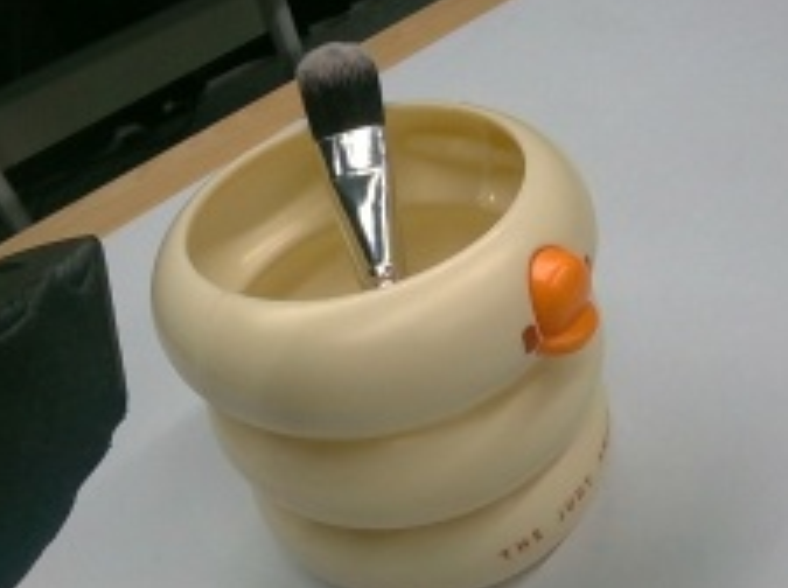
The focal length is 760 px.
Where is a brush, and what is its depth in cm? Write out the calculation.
Position in the image: (337, 68)
Endpoints: (326, 170), (388, 158)
Apparent size = sqrt((388 - 326)^2 + (170 - 158)^2) = 63 px
Physical size ≈ 1.6 cm
Depth = focal length * physical size / apparent size = 760 * 1.6 / 63 = 19.3 cm
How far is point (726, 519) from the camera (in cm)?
19.8
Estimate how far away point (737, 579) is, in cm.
18.6
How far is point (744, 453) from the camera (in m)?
0.212
